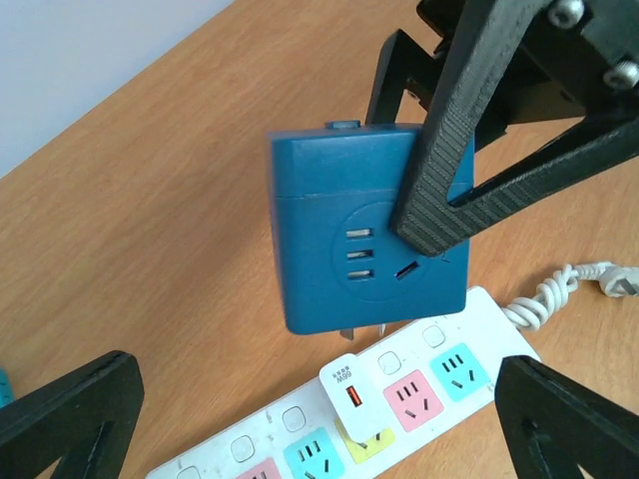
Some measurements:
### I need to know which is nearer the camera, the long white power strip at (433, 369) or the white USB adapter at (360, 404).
the white USB adapter

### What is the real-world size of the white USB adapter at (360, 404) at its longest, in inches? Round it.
2 in

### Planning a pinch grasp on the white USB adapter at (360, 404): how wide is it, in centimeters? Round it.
3 cm

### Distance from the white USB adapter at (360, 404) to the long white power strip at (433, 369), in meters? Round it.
0.08 m

